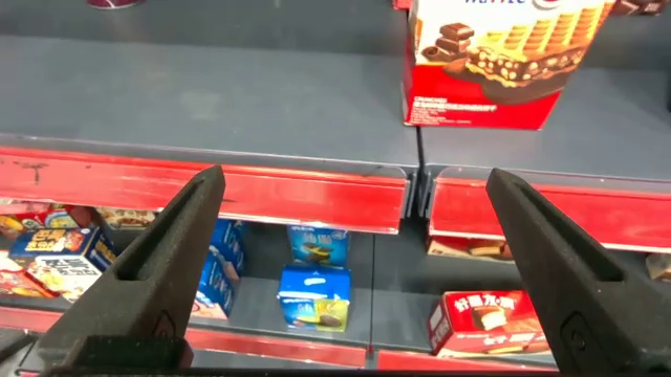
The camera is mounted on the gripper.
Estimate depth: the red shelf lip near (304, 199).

233 mm, roughly.

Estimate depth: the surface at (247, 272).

624 mm, roughly.

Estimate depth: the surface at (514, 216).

106 mm, roughly.

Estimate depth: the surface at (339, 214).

236 mm, roughly.

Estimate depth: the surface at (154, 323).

74 mm, roughly.

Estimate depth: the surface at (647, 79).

277 mm, roughly.

